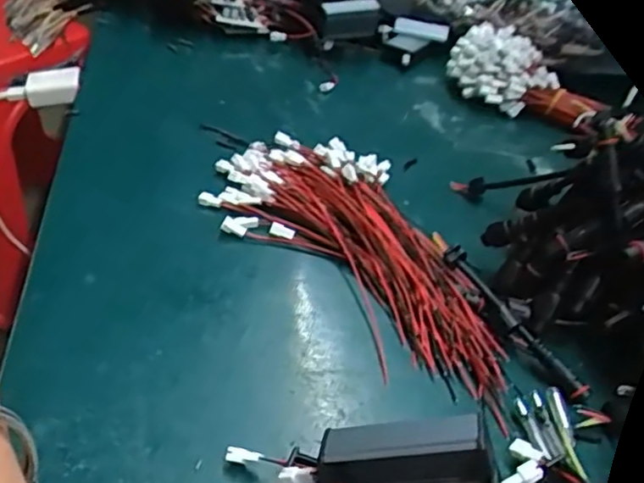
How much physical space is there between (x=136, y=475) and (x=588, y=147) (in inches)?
10.22

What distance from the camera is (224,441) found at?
257 mm

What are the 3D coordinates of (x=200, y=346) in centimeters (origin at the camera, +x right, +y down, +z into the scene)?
(-5.5, 4.7, 29.7)

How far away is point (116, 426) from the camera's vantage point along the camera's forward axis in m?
0.257

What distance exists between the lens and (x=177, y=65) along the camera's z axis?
54.1cm

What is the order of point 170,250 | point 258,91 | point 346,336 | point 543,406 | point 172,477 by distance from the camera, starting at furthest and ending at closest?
point 258,91, point 170,250, point 346,336, point 543,406, point 172,477

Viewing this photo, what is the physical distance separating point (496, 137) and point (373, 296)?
0.236 metres

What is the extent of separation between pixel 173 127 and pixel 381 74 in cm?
21.5

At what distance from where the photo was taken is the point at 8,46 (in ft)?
3.555

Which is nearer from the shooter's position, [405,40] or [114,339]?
[114,339]

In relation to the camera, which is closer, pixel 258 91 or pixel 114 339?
pixel 114 339

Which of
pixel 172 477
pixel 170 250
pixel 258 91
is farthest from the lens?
pixel 258 91

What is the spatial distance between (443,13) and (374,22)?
63mm

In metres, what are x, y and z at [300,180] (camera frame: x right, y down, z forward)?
(-0.013, -0.035, 0.385)

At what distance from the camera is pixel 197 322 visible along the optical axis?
306 millimetres

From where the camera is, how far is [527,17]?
1.755ft

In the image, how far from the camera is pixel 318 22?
0.558 meters

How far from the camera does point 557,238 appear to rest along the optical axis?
31.0cm

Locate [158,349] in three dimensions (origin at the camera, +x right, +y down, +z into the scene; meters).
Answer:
(-0.072, 0.048, 0.290)

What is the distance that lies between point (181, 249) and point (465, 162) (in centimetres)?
27.9

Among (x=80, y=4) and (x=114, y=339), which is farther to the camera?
(x=80, y=4)

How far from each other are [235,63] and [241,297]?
28.1 cm

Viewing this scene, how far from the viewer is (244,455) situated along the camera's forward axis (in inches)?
9.63
